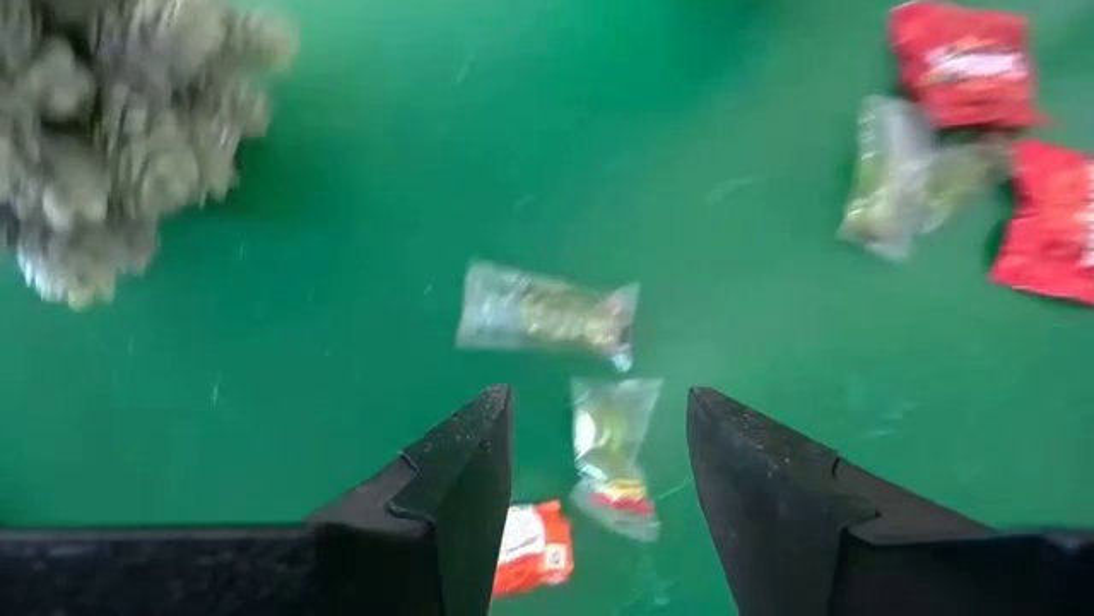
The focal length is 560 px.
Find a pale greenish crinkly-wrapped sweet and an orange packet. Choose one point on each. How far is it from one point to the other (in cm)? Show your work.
Pale greenish crinkly-wrapped sweet: pixel (530, 310), depth ≈ 25.0 cm
Orange packet: pixel (537, 541), depth ≈ 22.5 cm
Offset across the image ≈ 9.4 cm
Depth offset = 25.0 − 22.5 = 2.5 cm
Total distance = √(offset across the image² + depth offset²) = √(9.4² + 2.5²) = 9.7 cm
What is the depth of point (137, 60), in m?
0.145
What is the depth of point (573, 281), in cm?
25.8
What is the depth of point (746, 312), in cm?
26.7
